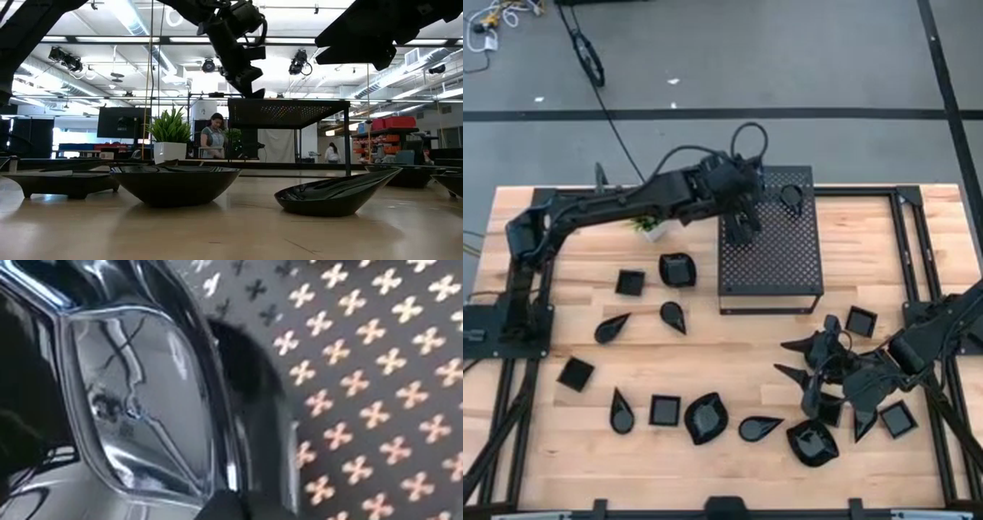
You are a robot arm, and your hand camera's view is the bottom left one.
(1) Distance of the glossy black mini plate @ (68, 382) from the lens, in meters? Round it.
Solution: 0.13m.
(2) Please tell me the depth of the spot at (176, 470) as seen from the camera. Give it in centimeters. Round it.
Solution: The spot at (176, 470) sits about 12cm away.
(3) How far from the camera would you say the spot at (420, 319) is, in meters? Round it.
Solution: Close to 0.15m.
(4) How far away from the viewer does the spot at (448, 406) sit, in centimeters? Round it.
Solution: Maybe 14cm.
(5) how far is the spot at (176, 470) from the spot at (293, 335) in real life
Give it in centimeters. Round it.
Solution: Roughly 6cm in a straight line.
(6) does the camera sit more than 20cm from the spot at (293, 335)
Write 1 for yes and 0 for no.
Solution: 0
